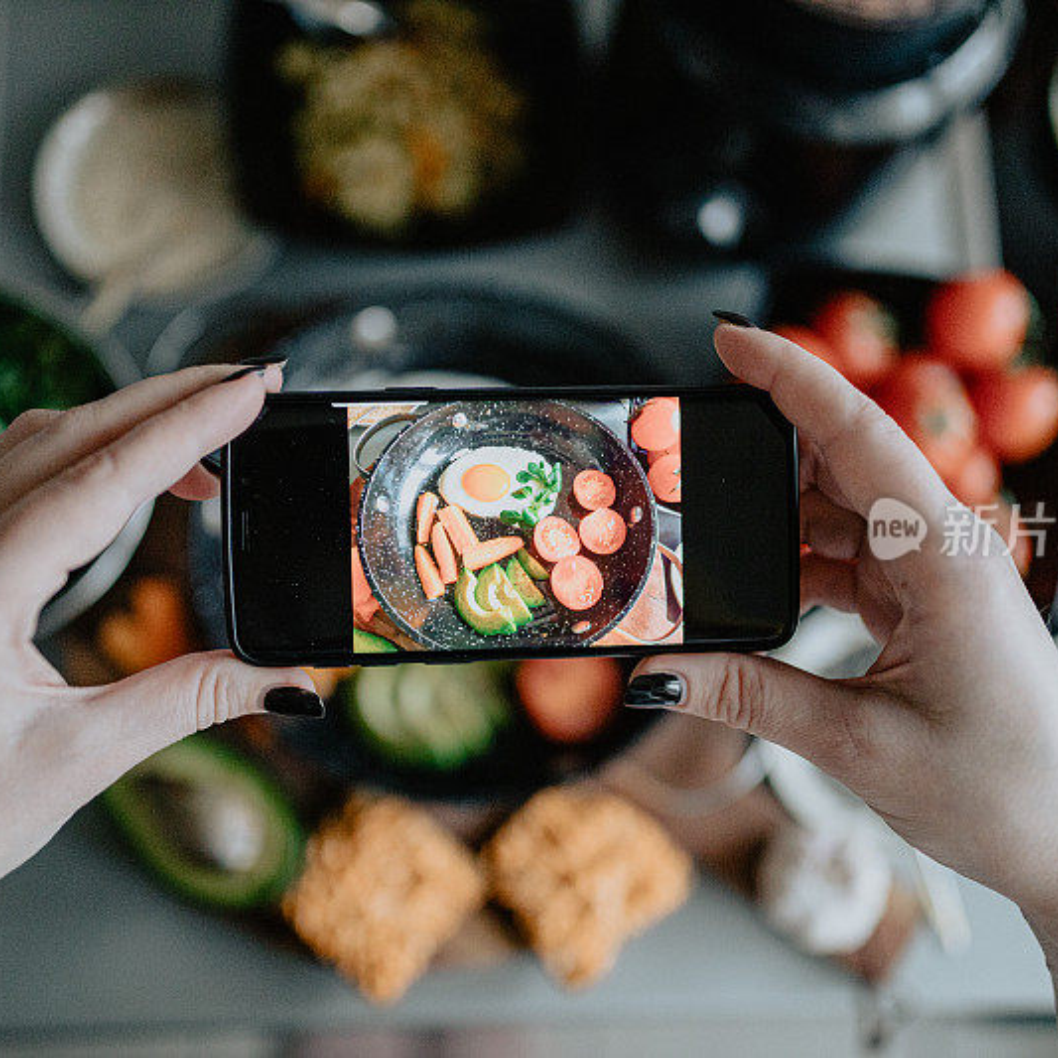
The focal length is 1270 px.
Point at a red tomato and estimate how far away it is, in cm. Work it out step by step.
Position in the image: (929, 409)
Edge pixels: (900, 358), (961, 461)
Apparent size = √((961 - 900)² + (461 - 358)²) = 120 px
True size ≈ 5.0 cm
Distance from the camera = focal length · true size / apparent size = 1270 · 5.0 / 120 = 52.9 cm
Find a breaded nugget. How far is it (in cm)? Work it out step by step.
Position in the image: (584, 878)
Edge pixels: (485, 848), (677, 906)
Apparent size = √((677 - 485)² + (906 - 848)²) = 201 px
True size ≈ 8.4 cm
Distance from the camera = focal length · true size / apparent size = 1270 · 8.4 / 201 = 53.1 cm
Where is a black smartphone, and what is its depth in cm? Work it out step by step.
Position in the image: (511, 525)
Edge pixels: (225, 532), (796, 517)
Apparent size = √((796 - 225)² + (532 - 517)²) = 571 px
True size ≈ 17.3 cm
Distance from the camera = focal length · true size / apparent size = 1270 · 17.3 / 571 = 38.5 cm
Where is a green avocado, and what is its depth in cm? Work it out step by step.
Position in the image: (209, 824)
Edge pixels: (128, 773), (292, 878)
Apparent size = √((292 - 128)² + (878 - 773)²) = 195 px
True size ≈ 8.2 cm
Distance from the camera = focal length · true size / apparent size = 1270 · 8.2 / 195 = 53.4 cm
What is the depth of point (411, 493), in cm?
38.2
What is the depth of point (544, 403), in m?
0.384
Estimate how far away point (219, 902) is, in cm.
54.5
